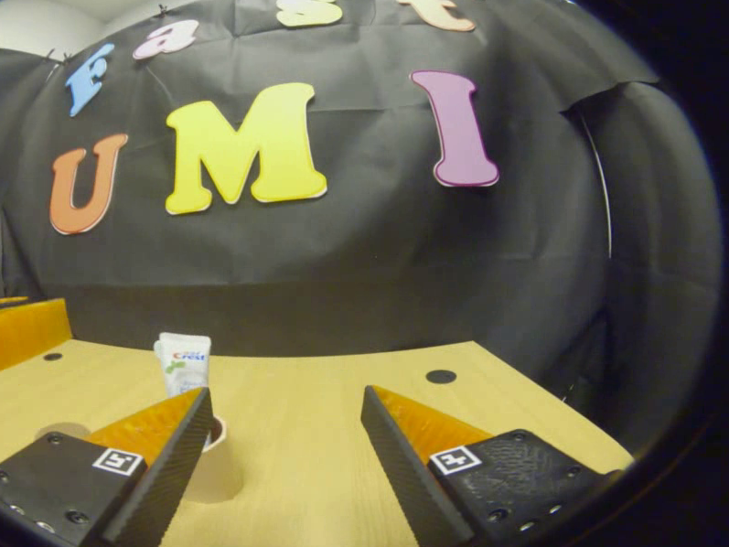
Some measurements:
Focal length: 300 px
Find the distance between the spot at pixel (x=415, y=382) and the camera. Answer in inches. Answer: 17.6 in
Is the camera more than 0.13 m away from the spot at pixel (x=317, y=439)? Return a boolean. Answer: true
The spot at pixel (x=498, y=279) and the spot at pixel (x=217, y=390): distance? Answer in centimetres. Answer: 58.6 cm
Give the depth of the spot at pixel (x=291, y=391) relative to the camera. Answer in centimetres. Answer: 41.6 cm
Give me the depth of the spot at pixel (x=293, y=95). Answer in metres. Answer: 0.532 m
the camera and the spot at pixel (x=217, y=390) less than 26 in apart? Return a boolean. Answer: true
